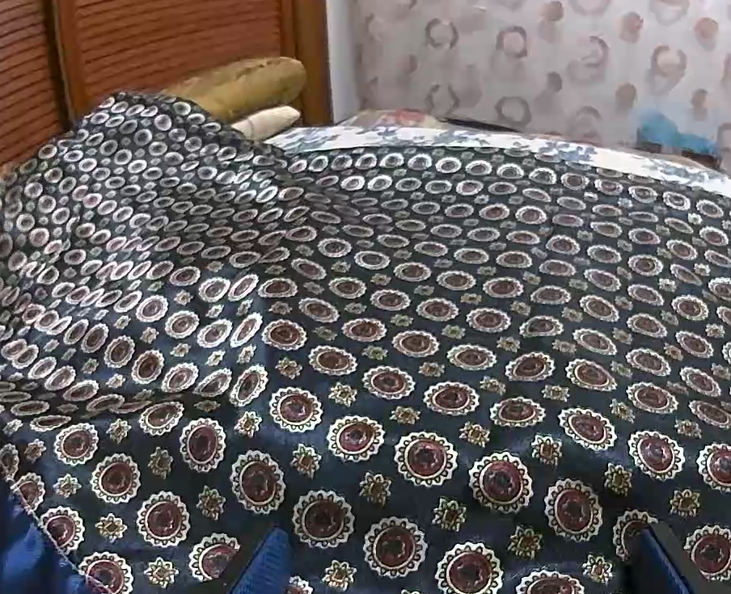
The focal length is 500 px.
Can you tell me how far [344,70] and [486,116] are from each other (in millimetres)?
745

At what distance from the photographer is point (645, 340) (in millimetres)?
154

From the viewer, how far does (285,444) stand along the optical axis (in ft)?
0.42

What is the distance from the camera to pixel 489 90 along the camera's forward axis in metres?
2.02

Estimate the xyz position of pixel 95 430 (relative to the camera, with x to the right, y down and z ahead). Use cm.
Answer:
(-8.9, 3.7, 14.0)

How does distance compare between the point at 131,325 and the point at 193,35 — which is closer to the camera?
the point at 131,325

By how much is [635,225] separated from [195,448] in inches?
8.89

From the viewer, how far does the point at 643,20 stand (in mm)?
1542

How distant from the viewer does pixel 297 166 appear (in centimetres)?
36.1

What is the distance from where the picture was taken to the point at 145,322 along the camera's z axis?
20.1 centimetres

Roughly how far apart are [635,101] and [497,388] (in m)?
2.07

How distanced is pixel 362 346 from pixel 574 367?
0.226 feet

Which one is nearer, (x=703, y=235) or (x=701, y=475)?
(x=701, y=475)

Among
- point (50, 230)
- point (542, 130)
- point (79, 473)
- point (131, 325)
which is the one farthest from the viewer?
point (542, 130)

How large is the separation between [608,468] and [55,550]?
0.15m

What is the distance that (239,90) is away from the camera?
459mm

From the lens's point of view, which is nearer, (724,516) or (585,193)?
(724,516)

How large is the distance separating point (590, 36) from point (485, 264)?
1999mm

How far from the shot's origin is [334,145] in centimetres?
43.8

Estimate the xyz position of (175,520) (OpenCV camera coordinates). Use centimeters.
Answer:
(-5.4, 5.7, 12.0)

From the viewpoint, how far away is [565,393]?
0.13 meters

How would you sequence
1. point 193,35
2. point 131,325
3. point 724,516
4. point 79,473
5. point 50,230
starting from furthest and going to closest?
point 193,35, point 50,230, point 131,325, point 79,473, point 724,516

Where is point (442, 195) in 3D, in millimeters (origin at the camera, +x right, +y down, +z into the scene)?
(41, -58, 275)
